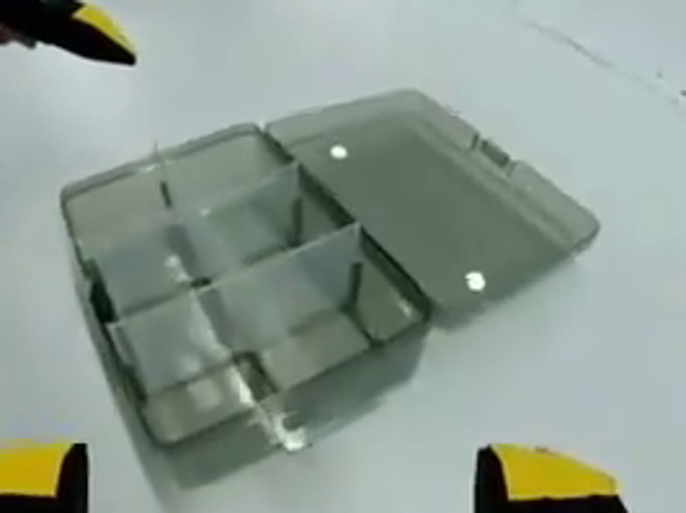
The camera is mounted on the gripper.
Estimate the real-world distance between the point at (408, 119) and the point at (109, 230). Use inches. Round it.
8 inches
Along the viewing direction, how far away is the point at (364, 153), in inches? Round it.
12 inches
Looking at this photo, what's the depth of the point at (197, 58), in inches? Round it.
18 inches
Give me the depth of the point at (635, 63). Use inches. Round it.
19 inches
